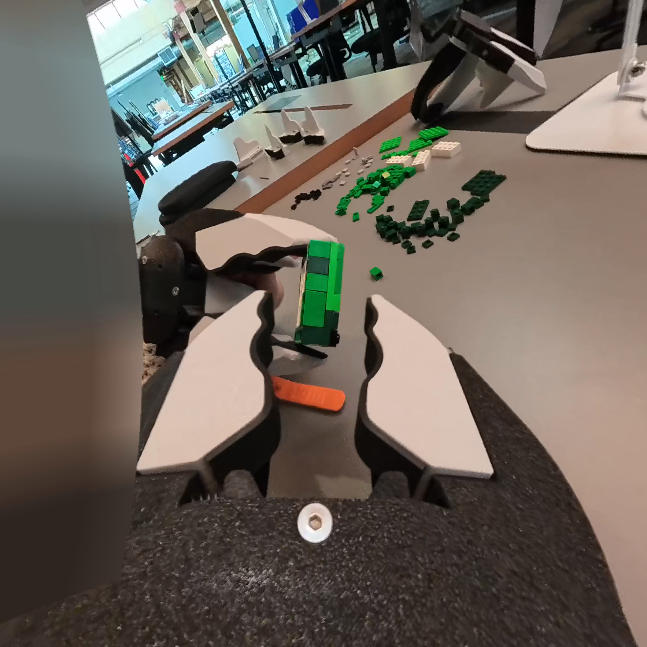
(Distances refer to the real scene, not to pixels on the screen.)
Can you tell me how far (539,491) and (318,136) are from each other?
596 millimetres

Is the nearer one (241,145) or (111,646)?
(111,646)

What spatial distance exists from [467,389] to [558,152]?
0.344 m

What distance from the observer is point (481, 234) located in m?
0.265

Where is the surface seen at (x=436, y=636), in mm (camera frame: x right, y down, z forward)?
(15, 41, 40)

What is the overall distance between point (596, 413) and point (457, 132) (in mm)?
409

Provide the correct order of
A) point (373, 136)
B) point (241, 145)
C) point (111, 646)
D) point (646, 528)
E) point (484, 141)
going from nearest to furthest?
1. point (111, 646)
2. point (646, 528)
3. point (484, 141)
4. point (373, 136)
5. point (241, 145)

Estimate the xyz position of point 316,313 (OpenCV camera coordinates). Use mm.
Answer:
(-3, -5, 132)

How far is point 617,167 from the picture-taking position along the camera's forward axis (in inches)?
9.81

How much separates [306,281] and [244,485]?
9.1 cm

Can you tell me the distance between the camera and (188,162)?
111.9cm

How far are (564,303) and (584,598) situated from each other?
19.5 centimetres

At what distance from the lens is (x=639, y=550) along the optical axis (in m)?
0.119

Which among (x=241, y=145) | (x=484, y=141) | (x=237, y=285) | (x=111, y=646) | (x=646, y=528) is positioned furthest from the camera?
(x=241, y=145)

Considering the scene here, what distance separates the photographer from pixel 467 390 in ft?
0.264

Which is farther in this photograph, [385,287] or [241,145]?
[241,145]

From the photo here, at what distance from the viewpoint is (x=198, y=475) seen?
0.200ft

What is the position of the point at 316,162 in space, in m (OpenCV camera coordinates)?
(-0.013, -0.289, 0.522)

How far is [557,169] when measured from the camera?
27.9cm

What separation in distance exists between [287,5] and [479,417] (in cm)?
672.8

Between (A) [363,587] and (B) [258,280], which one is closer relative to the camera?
(A) [363,587]

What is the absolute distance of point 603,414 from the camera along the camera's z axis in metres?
0.150

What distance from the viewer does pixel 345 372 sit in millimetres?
230
